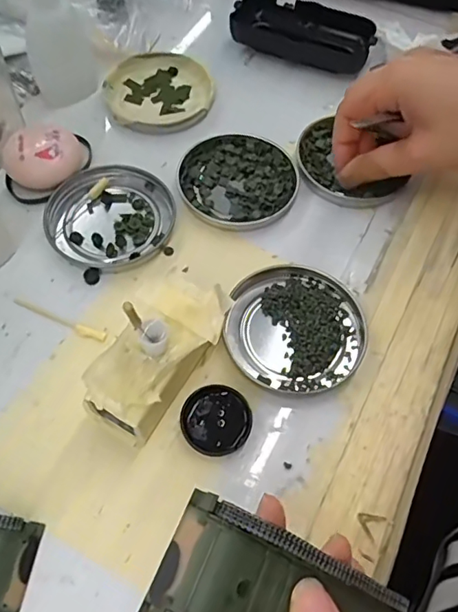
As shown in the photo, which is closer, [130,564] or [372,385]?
[130,564]

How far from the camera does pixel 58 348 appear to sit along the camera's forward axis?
0.283 meters

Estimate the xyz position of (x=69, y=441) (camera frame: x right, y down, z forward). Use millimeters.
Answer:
(-80, 68, 258)

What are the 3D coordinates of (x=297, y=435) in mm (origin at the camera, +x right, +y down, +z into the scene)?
(35, 67, 265)

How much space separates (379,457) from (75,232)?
0.220 m

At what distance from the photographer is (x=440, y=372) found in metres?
0.285

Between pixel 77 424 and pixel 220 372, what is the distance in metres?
0.079

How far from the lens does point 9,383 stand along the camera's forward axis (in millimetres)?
274

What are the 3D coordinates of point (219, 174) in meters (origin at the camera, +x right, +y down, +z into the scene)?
(-0.007, -0.090, 0.349)

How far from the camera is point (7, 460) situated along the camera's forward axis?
25.2 centimetres

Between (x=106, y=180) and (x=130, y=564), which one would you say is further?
(x=106, y=180)

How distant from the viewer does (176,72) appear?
0.399 meters

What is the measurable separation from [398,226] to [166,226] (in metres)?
0.153

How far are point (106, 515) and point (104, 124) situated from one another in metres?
0.265

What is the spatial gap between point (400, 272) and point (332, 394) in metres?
0.091

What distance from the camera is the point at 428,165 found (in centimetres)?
30.3

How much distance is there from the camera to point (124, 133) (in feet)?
1.195

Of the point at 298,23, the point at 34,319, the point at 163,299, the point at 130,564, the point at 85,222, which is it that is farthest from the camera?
the point at 298,23

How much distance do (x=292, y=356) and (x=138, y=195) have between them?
148 millimetres

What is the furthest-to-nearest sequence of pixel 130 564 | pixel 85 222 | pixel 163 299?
pixel 85 222 > pixel 163 299 > pixel 130 564

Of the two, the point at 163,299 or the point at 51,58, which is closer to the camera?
the point at 163,299

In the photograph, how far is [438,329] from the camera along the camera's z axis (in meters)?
0.299

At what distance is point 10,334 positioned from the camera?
0.288 meters
